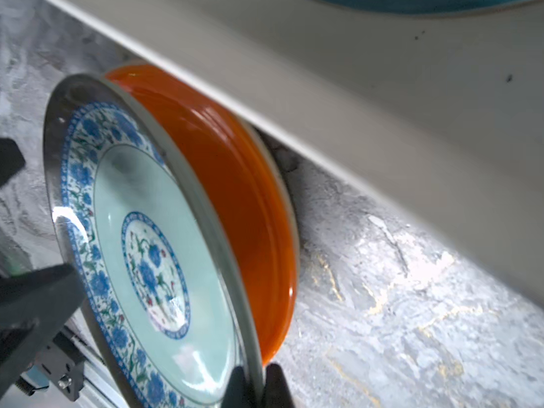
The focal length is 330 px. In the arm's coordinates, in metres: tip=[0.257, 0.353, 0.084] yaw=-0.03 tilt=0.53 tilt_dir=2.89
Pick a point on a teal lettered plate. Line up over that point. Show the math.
Teal lettered plate: at (139, 233)
Spot straight below the gripper: (333, 257)
Error right in the image ≈ -0.075 m
Error up in the image ≈ 0.014 m
Image right, in the arm's axes = (cos(yaw), sin(yaw)) = (cos(-0.03), sin(-0.03)) = (1.000, -0.030)
Image up, in the arm's axes = (-sin(yaw), cos(yaw)) = (0.030, 1.000)
Move = error right * image right + error up * image up = -0.075 * (1.000, -0.030) + 0.014 * (0.030, 1.000) = (-0.075, 0.016) m
New position = tip + move = (0.257, 0.353) + (-0.075, 0.016) = (0.182, 0.369) m
Length of the move = sqrt((-0.075)^2 + 0.016^2) = 0.077 m
Lined up before moving (within 0.02 m)? 0.077 >= 0.02, so no
